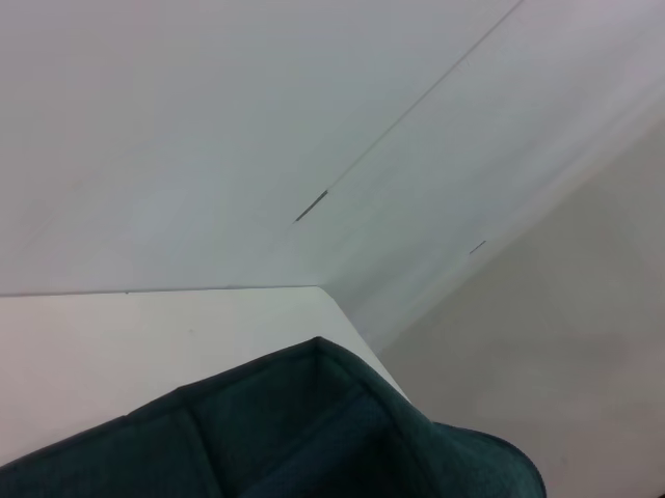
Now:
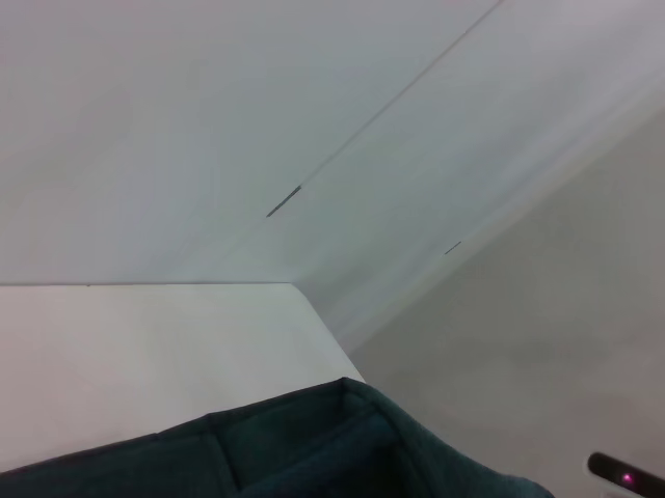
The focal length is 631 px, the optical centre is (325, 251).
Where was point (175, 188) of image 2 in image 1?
[206, 198]
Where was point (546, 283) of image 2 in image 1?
[574, 279]
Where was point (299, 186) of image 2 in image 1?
[325, 191]
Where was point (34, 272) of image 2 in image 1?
[76, 283]
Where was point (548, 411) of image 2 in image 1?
[580, 408]
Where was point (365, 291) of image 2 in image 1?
[392, 292]
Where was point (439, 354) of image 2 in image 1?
[468, 353]
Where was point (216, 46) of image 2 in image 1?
[243, 63]
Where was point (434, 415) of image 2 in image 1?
[465, 414]
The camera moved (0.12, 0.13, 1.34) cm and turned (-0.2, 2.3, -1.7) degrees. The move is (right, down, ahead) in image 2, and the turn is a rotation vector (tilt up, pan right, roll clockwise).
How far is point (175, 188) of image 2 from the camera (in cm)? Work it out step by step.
Same point in image 1: (206, 198)
Lens distortion: small
Without the rotation = (206, 198) rotated by (0.2, -2.3, 1.7) degrees = (181, 191)
Shift in x = 181 - 175 = 6 px, too small to triangulate
Estimated depth ≈ 44.0 cm
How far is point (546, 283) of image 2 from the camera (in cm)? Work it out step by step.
Same point in image 1: (574, 279)
Lens distortion: small
Without the rotation = (574, 279) rotated by (0.2, -2.3, 1.7) degrees = (544, 283)
Shift in x = 544 - 546 = -2 px, too small to triangulate
Estimated depth ≈ 143.9 cm
